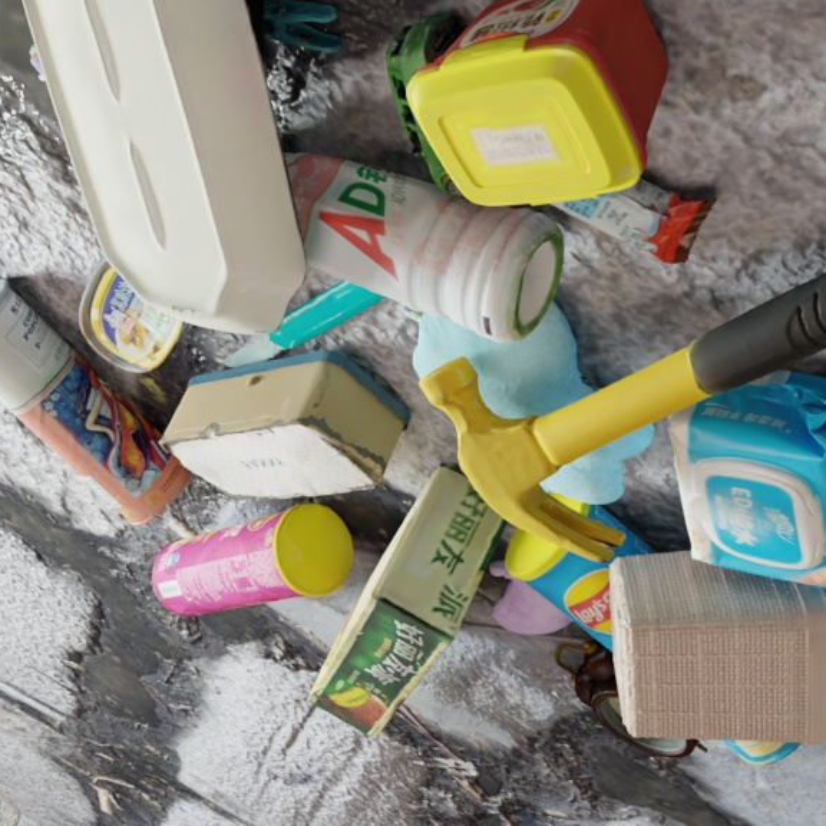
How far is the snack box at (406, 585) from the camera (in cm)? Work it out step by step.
Opposite edges: (475, 490), (342, 721)
True span across the view ≈ 19.2 cm
Span in pixels = √((475 - 342)² + (721 - 490)²) = 267 px
Focal length ≈ 1320 px
Distance from the camera = focal length × true span / span in pixels = 1320 × 19.2 / 267 = 94.9 cm
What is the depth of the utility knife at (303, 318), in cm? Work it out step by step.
Opposite edges: (227, 367), (362, 287)
True span across the view ≈ 9.9 cm
Span in pixels = √((362 - 227)² + (367 - 287)²) = 157 px
Distance from the camera = focal length × true span / span in pixels = 1320 × 9.9 / 157 = 83.2 cm
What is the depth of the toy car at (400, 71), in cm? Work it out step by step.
Opposite edges: (453, 11), (438, 186)
True span across the view ≈ 8.4 cm
Span in pixels = √((453 - 438)² + (186 - 11)²) = 176 px
Distance from the camera = focal length × true span / span in pixels = 1320 × 8.4 / 176 = 63.0 cm
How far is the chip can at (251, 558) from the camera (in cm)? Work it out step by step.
Opposite edges: (153, 590), (351, 541)
True span across the view ≈ 16.8 cm
Span in pixels = √((351 - 153)² + (590 - 541)²) = 204 px
Distance from the camera = focal length × true span / span in pixels = 1320 × 16.8 / 204 = 108.7 cm
